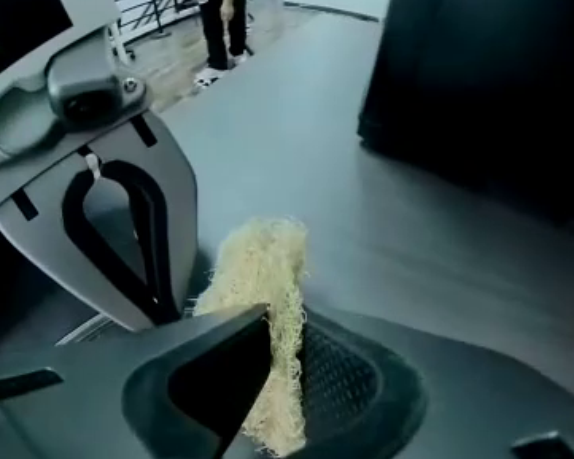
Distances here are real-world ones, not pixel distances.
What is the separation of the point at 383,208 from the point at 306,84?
0.751ft

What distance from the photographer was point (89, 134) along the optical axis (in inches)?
3.16

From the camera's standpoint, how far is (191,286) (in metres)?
0.167

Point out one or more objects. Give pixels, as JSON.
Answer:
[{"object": "sponge", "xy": [283, 348]}]

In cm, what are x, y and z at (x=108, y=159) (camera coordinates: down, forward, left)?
(-2.8, 9.0, 8.0)

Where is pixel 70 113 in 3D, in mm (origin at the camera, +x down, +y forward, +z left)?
(-44, 72, 92)

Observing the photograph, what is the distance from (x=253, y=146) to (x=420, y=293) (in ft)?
0.676

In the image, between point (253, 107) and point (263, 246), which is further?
point (253, 107)

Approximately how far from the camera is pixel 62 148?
0.074m

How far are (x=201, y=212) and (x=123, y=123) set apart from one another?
0.114 meters

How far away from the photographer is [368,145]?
0.253 metres

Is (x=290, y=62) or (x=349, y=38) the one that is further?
(x=349, y=38)

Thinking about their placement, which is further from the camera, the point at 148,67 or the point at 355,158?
the point at 148,67

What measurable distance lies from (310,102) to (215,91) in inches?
5.41

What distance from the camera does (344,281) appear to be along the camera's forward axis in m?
0.178

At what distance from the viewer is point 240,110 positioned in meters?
0.273

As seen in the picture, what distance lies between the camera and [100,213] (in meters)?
0.189

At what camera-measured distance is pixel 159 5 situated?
1.564m
